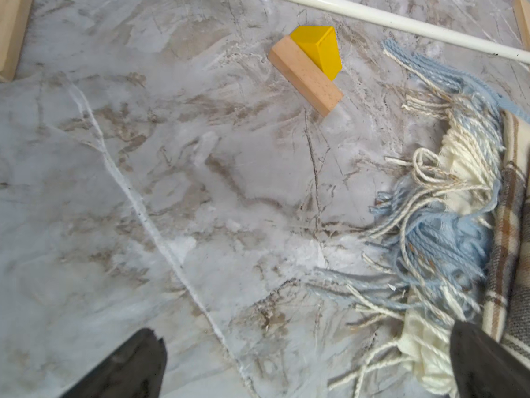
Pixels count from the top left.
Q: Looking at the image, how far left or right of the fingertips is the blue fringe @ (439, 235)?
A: Right 11.5 cm
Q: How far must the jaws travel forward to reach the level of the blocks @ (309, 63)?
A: 21.5 cm
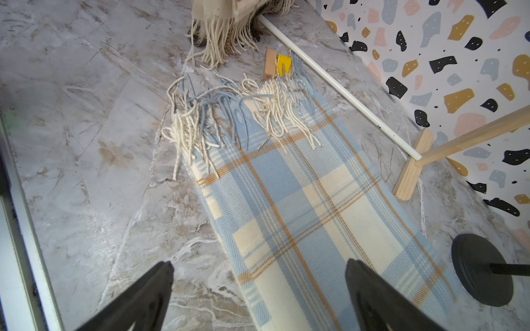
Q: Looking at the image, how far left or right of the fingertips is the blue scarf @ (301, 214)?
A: Right 6.3 cm
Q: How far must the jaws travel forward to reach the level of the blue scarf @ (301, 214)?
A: 17.1 cm
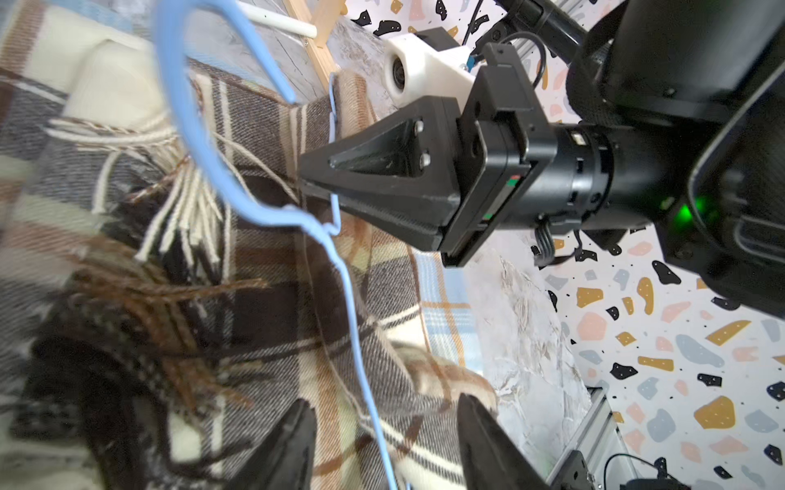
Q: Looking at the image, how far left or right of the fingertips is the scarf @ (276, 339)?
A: Left 7.6 cm
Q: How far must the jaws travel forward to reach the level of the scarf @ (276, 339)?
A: 8.0 cm
